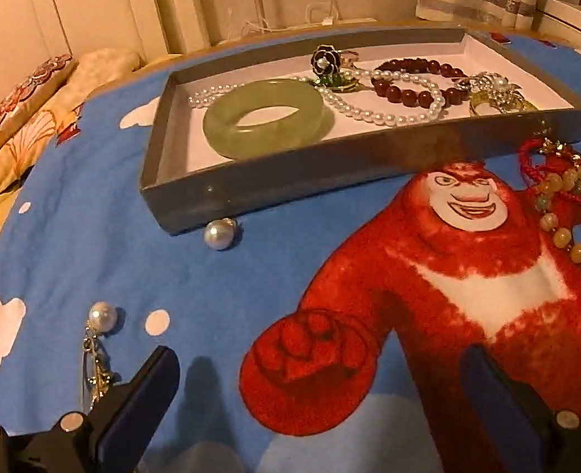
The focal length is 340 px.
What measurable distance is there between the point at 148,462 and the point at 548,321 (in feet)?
0.54

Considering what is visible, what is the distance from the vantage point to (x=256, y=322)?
132 mm

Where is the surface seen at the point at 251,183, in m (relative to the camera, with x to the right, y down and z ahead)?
(-0.019, -0.025, 0.158)

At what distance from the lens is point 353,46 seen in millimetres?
275

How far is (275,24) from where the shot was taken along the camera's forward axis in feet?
3.08

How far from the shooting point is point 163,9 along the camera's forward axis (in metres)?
0.82

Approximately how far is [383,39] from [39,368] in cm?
35.6

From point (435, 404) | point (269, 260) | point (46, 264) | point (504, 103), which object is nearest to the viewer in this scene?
point (435, 404)

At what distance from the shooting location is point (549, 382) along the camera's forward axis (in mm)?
90

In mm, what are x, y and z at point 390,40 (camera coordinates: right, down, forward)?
(89, -185, 275)

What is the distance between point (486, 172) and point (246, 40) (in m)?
0.35

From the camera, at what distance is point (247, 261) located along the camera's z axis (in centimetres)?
15.2

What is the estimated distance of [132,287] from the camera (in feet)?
0.50

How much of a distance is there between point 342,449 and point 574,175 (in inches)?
7.50

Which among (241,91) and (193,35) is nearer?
(241,91)

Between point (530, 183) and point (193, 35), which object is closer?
point (530, 183)

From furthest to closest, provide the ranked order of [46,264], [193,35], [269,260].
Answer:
[193,35] → [46,264] → [269,260]

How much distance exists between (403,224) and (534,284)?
67 mm

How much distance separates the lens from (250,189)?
0.16 m

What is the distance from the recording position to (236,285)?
0.14 metres

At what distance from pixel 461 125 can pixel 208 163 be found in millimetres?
147

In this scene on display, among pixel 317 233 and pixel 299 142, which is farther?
pixel 299 142

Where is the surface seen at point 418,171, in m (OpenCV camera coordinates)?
(0.069, -0.036, 0.175)
